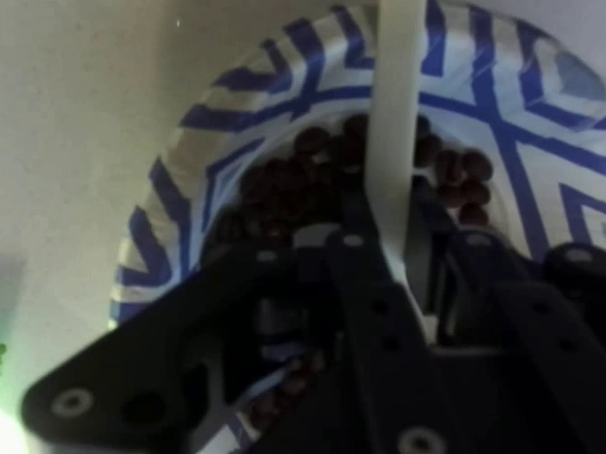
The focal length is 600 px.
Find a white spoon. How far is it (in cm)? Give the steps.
Pixel: (399, 26)
Edges: (372, 95), (417, 98)
Span in pixels = √((417 - 372)² + (98 - 95)²) = 45 px
Real span ≈ 1.1 cm
Distance = focal length × real span / span in pixels = 600 × 1.1 / 45 = 14.7 cm
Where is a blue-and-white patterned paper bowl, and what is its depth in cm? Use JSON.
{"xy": [594, 150], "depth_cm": 16.7}
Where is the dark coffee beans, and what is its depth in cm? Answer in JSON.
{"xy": [280, 192], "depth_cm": 17.2}
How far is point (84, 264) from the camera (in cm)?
16.9
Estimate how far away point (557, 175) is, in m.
0.174
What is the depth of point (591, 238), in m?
0.176
